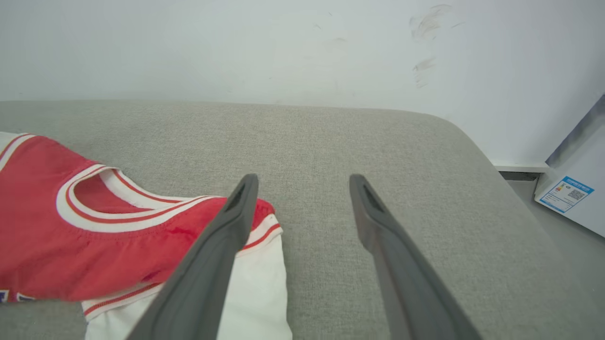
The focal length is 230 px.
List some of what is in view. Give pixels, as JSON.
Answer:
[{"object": "blue label", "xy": [564, 191]}]

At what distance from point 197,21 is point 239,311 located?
22.13 inches

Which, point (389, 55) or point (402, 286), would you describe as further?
point (389, 55)

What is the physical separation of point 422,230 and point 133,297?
0.845 ft

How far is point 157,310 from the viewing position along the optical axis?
5.5 cm

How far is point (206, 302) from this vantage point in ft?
0.200

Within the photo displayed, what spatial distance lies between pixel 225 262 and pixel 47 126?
0.479 meters

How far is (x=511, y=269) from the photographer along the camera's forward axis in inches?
7.98

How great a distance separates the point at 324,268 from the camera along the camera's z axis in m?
0.194

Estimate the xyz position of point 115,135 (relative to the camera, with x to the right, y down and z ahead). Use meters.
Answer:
(-0.265, -0.047, 0.321)

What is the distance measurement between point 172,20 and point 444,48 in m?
0.602

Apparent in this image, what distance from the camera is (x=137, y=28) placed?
0.500m

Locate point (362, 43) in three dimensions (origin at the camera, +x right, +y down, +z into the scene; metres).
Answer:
(0.134, -0.277, 0.505)

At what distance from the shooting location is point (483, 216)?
24.4cm

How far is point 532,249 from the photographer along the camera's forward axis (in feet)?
0.721

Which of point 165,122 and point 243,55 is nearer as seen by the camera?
point 165,122

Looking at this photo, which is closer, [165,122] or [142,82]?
[165,122]

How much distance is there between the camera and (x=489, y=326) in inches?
6.59
